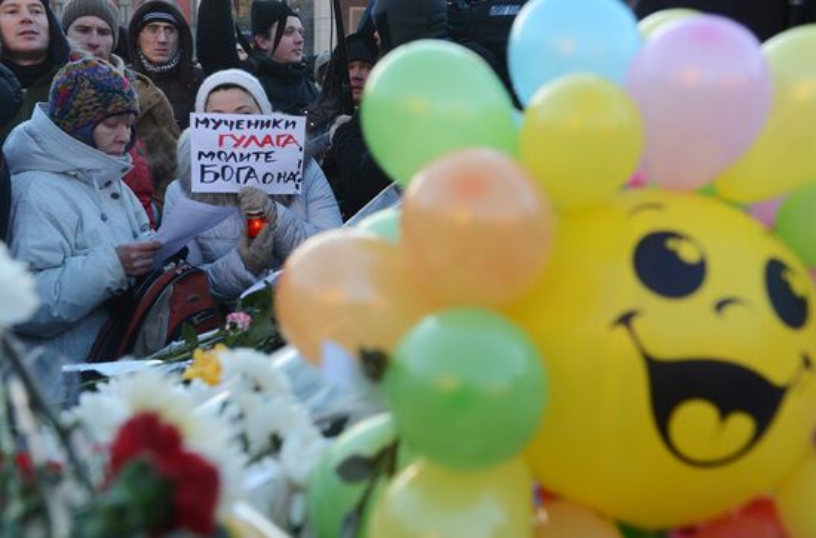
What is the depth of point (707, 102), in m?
1.584
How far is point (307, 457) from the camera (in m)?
1.918
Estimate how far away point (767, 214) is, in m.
1.782
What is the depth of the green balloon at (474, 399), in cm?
138.4
